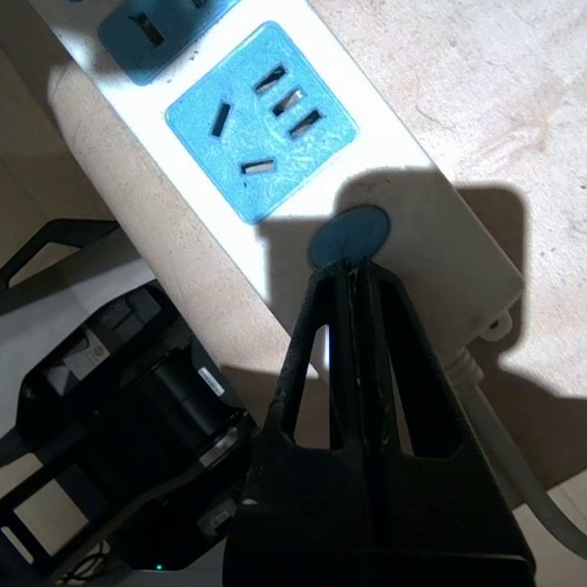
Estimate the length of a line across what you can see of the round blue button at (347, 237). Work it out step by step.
Real size ≈ 2.2 cm
Endpoints: (307, 249), (390, 225)
Size in pixels = sqrt((390 - 307)^2 + (249 - 225)^2) = 86 px
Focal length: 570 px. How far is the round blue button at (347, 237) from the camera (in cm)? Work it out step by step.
Distance from the camera = focal length * real size / size in pixels = 570 * 2.2 / 86 = 14.6 cm
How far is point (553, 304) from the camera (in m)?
0.142
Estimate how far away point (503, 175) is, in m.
0.140
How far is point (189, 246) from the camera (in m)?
0.158
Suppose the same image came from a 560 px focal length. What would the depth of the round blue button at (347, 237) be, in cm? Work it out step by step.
Distance from the camera = focal length * real size / size in pixels = 560 * 2.2 / 86 = 14.3 cm
